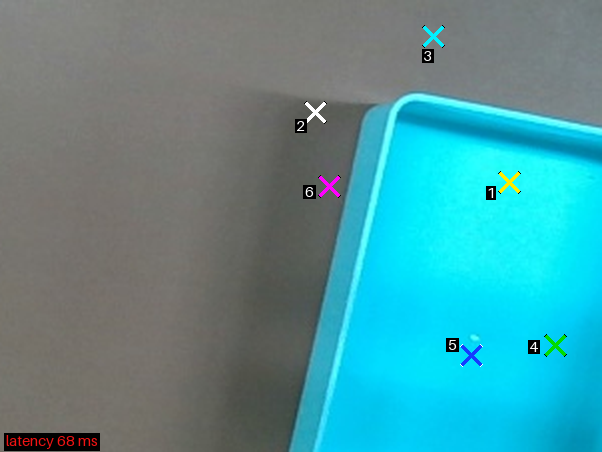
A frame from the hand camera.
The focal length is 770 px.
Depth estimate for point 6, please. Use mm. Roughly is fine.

536 mm

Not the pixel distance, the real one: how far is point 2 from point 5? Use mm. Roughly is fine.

208 mm

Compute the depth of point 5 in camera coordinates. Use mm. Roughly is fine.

574 mm

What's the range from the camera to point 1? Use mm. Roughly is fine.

552 mm

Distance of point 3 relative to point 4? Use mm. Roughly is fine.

237 mm

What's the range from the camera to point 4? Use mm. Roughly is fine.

581 mm

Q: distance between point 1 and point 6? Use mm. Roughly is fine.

123 mm

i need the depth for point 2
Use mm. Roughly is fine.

524 mm

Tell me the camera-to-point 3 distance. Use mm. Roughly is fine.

525 mm

